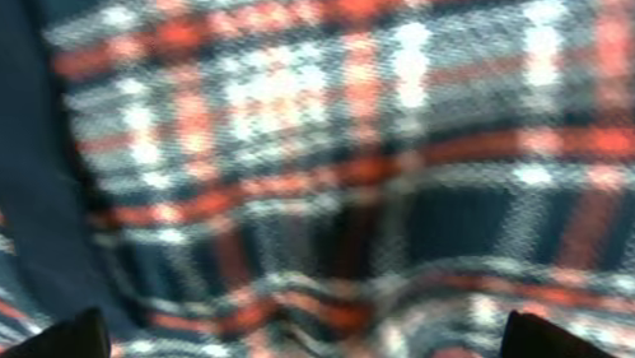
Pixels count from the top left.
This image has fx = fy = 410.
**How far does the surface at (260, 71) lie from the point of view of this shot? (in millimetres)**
approx. 98 millimetres

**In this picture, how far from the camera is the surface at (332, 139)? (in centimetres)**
approx. 10.2 centimetres

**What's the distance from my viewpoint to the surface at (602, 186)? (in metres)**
approx. 0.103 metres

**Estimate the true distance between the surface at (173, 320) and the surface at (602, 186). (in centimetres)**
approx. 12.3 centimetres

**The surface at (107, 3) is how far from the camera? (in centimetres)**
approx. 9.4 centimetres

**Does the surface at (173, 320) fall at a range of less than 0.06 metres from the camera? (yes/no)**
no

